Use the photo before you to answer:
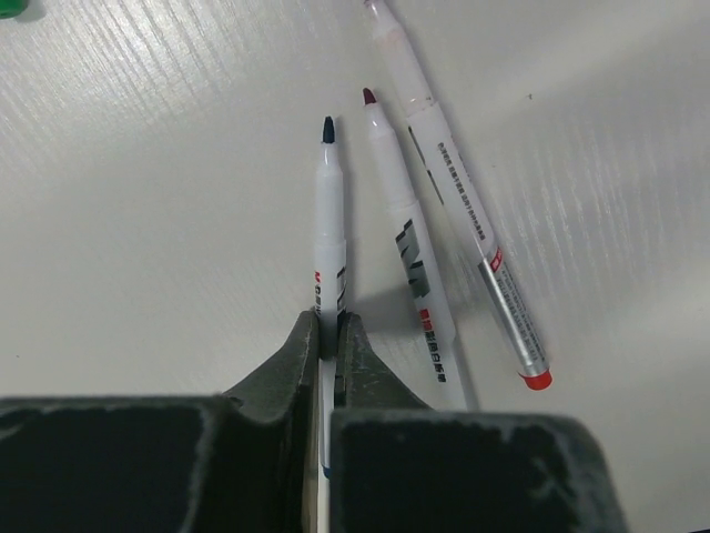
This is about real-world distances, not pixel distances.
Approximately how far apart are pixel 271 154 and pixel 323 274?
0.039 meters

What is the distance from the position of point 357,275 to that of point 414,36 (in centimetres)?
7.0

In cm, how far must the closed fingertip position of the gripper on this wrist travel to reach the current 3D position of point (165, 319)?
6.8

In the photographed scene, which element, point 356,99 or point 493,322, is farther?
point 493,322

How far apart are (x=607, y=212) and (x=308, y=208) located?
8.8 centimetres

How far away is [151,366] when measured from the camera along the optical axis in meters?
0.163

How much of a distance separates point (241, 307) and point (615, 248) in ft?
0.395

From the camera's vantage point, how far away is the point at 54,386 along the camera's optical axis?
0.564ft

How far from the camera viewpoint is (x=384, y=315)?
0.146 metres

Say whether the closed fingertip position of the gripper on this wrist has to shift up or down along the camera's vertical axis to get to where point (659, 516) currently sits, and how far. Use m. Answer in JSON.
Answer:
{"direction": "down", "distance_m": 0.083}

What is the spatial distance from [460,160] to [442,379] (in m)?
0.073

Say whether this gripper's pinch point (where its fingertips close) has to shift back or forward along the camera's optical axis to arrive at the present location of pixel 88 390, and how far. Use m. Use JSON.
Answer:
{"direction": "forward", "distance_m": 0.022}

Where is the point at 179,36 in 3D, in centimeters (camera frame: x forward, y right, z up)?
(11.5, -4.7, 6.2)

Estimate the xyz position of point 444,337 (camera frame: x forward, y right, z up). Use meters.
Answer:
(0.139, 0.029, -0.022)

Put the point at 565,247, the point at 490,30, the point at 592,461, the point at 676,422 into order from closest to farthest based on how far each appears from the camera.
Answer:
the point at 592,461 < the point at 490,30 < the point at 565,247 < the point at 676,422

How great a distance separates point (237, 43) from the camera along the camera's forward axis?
115 mm

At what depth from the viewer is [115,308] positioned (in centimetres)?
15.3

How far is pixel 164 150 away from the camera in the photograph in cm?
12.8

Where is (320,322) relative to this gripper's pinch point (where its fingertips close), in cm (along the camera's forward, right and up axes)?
(-1.4, -1.2, 0.2)

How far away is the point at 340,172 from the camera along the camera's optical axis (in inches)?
4.92

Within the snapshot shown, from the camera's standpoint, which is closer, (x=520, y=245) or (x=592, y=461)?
(x=592, y=461)

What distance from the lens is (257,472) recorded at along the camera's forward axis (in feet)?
0.157

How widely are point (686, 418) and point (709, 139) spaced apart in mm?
99

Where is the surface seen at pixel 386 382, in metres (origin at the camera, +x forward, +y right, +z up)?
(0.086, 0.007, -0.022)

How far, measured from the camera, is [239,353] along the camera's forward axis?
157 millimetres

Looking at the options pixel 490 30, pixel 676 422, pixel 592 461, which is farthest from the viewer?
pixel 676 422

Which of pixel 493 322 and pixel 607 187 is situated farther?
pixel 493 322
